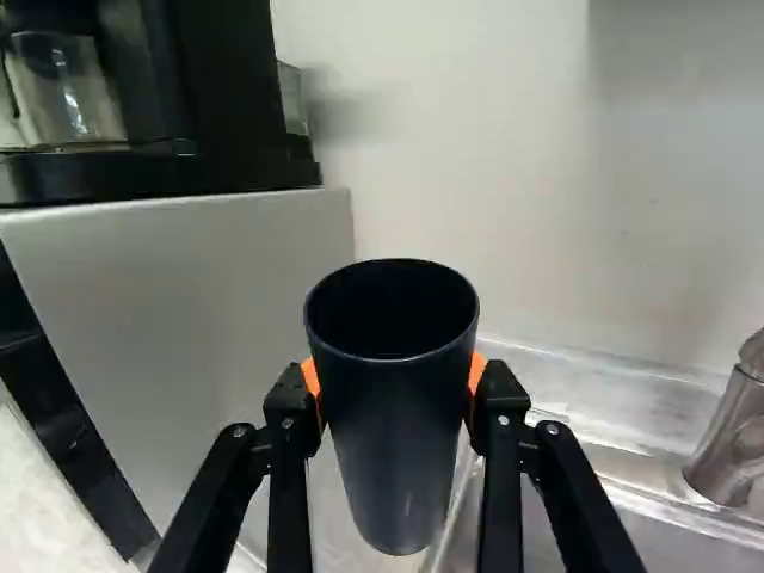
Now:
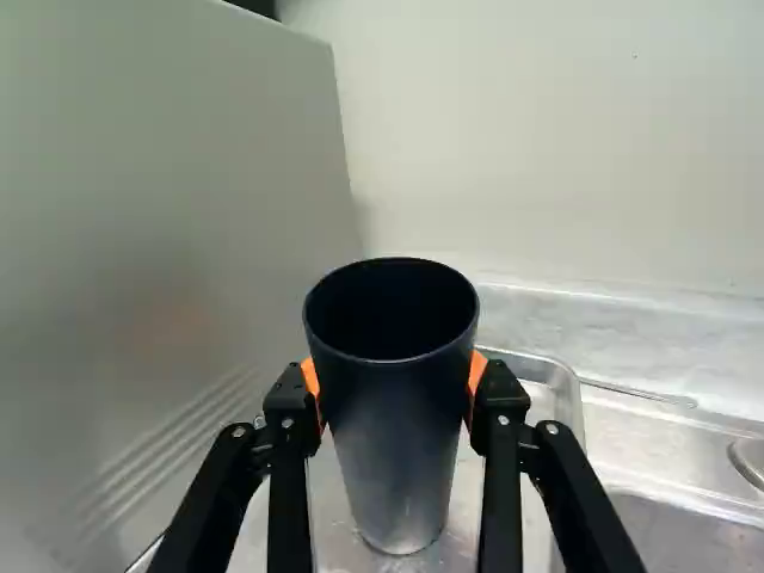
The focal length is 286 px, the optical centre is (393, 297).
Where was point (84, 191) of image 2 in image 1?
[237, 295]
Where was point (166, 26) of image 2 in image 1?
[273, 214]
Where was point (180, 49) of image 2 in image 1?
[278, 222]
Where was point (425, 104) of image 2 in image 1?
[406, 216]
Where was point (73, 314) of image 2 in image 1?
[226, 349]
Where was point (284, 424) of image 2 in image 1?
on the gripper
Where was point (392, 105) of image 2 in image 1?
[386, 213]
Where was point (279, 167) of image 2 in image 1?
[316, 264]
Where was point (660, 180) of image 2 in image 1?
[543, 278]
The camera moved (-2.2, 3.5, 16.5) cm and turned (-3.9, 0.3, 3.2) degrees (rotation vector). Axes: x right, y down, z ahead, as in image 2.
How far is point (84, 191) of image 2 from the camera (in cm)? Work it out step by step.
Match in image 1: (237, 295)
Lens distortion: too large to triangulate
Depth by eye ≈ 12.4 cm
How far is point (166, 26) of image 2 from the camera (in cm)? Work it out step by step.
Match in image 1: (273, 214)
Lens distortion: too large to triangulate
Depth by eye ≈ 14.0 cm
